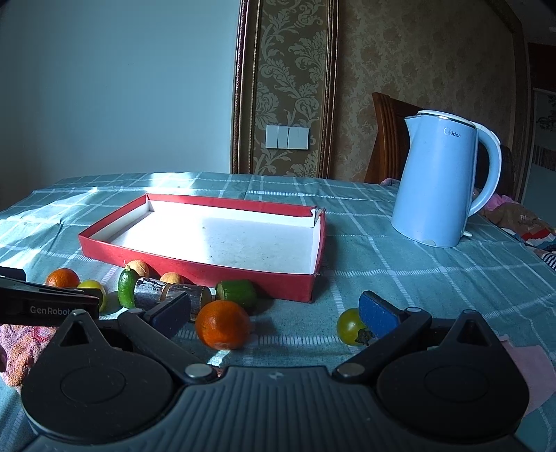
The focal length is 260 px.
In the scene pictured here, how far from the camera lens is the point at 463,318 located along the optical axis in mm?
70

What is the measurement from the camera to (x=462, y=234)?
408mm

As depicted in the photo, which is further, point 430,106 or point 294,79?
point 430,106

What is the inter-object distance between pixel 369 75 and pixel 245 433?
130.7 cm

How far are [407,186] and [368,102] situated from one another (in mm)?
845

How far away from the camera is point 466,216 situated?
1.279 feet

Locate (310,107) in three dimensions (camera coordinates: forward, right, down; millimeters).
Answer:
(941, 139, -488)

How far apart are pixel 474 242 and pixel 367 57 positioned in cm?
99.2

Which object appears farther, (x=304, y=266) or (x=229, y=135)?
(x=229, y=135)

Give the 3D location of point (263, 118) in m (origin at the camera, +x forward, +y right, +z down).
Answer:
(0.907, -0.042, -0.419)

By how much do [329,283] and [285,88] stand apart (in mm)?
840

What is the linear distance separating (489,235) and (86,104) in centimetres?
138.1

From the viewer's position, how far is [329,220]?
46.7 centimetres

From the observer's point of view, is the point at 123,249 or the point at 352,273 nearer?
the point at 123,249

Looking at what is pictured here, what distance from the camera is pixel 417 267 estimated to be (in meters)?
0.331

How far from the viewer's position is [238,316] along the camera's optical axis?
0.187m

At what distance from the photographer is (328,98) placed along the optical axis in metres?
0.945

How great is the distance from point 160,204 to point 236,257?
21.4cm

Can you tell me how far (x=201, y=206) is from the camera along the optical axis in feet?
1.433

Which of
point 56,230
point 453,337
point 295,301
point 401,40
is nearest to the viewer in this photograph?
point 453,337

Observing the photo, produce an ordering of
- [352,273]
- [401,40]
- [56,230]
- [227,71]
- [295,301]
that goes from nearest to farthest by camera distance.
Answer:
1. [295,301]
2. [352,273]
3. [56,230]
4. [227,71]
5. [401,40]

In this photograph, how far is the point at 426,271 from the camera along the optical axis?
32.3 cm

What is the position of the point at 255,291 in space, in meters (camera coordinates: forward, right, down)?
(0.234, -0.018, 0.055)
